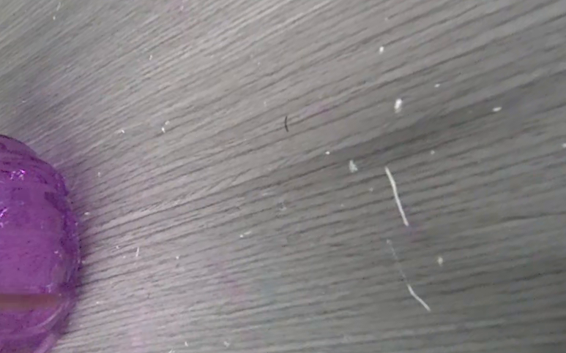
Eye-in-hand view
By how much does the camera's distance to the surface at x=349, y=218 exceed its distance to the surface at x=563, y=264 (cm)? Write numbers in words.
three centimetres
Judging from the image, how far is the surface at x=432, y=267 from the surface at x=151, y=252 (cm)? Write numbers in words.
eleven centimetres
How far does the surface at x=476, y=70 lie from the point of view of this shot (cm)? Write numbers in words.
thirteen centimetres
